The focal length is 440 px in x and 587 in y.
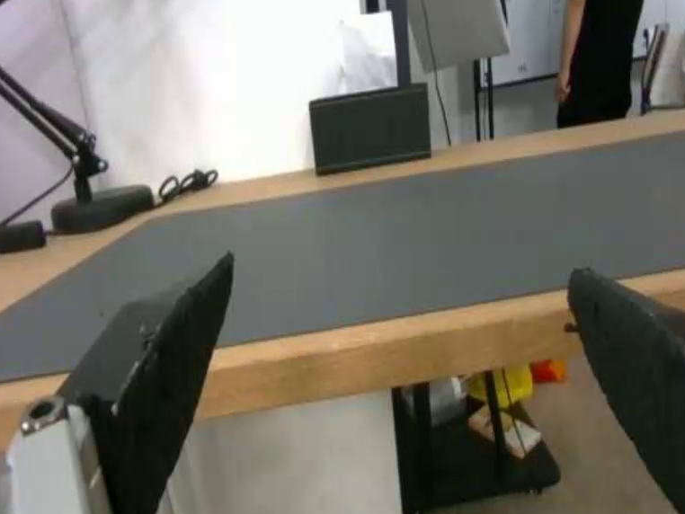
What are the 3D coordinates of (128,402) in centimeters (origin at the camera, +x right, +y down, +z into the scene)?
(-4.0, 2.1, 8.3)

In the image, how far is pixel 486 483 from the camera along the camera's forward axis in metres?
1.137

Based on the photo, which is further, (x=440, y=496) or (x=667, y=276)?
(x=440, y=496)

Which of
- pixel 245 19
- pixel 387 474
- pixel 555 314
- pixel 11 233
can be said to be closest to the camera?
pixel 555 314

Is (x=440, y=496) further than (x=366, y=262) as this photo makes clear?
Yes

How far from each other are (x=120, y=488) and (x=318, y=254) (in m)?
0.289

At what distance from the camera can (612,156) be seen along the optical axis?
52.3 centimetres

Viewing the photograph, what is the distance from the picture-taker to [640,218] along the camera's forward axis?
32.5 centimetres

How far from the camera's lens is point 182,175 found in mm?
893

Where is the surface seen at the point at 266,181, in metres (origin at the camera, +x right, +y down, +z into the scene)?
(-0.137, -0.102, 0.810)

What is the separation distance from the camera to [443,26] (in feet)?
6.342

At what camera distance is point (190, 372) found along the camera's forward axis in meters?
0.107

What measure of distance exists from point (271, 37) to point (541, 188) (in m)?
0.587

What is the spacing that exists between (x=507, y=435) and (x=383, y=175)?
0.868 meters

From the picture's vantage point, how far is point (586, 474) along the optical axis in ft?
3.948

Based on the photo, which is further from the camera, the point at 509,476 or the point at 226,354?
the point at 509,476

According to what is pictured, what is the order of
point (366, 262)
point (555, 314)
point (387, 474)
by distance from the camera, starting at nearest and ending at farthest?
1. point (555, 314)
2. point (366, 262)
3. point (387, 474)

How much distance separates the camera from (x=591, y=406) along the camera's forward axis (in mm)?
1444

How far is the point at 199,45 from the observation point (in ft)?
2.783

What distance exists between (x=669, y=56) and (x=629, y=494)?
1.706 metres

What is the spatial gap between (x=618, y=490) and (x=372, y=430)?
713 mm

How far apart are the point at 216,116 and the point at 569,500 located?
1150 millimetres

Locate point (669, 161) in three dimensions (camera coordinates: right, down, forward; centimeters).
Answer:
(36.2, -8.0, 46.4)
